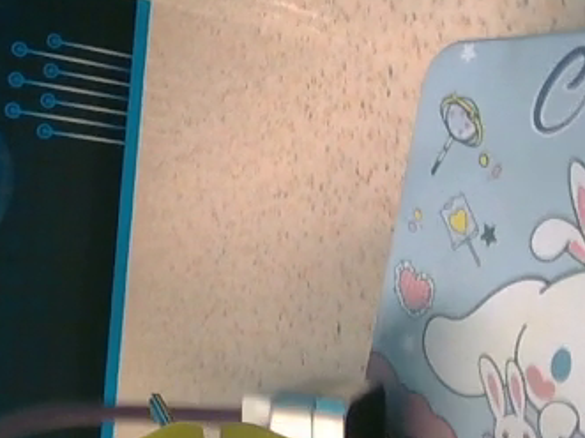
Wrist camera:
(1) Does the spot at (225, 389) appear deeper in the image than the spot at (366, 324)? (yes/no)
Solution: Yes
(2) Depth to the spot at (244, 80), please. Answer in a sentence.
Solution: From the viewpoint of this photo, the spot at (244, 80) is 20.9 in away.
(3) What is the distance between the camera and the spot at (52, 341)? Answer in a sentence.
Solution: Seen from the camera, the spot at (52, 341) lies at a depth of 30.0 in.
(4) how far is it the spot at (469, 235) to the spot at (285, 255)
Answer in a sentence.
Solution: A string stretched from the spot at (469, 235) to the spot at (285, 255) would measure 9.7 in.
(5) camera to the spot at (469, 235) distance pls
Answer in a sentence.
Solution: The picture puts the spot at (469, 235) at a depth of 8.2 in.
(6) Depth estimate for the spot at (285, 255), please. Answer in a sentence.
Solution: The picture puts the spot at (285, 255) at a depth of 17.6 in.
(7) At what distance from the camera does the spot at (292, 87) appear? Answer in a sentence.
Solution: The distance from the camera to the spot at (292, 87) is 18.3 in.
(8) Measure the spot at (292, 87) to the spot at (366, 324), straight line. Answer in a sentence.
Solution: Between the spot at (292, 87) and the spot at (366, 324), the distance is 6.9 in.
